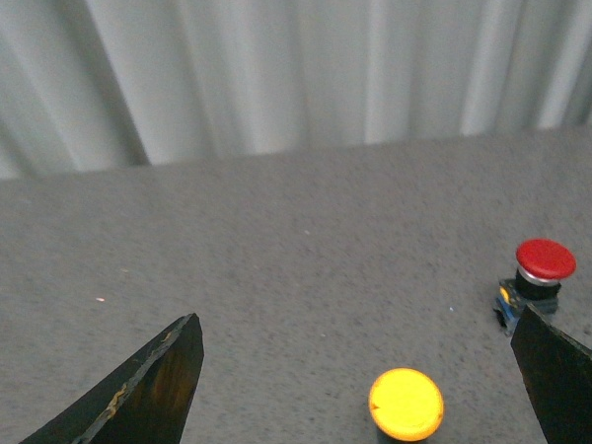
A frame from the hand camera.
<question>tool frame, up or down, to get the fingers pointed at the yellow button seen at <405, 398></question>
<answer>The gripper should go down.</answer>
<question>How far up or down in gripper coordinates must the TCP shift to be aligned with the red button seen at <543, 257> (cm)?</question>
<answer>It's 7.8 centimetres down in the gripper's frame.</answer>
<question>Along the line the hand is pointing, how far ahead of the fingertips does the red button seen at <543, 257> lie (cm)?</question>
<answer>About 15.5 centimetres, forward only.</answer>
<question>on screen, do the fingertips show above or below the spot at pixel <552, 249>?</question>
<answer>In the image, the fingertips are below the spot at pixel <552, 249>.</answer>
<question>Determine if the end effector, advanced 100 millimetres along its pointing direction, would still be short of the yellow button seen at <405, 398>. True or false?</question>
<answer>False</answer>
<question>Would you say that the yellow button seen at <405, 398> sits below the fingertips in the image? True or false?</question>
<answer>True.</answer>
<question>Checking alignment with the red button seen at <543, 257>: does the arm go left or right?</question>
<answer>Going by the photo, right.</answer>
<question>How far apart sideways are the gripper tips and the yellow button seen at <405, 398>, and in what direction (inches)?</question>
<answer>My estimate is 1.5 inches to the right.</answer>
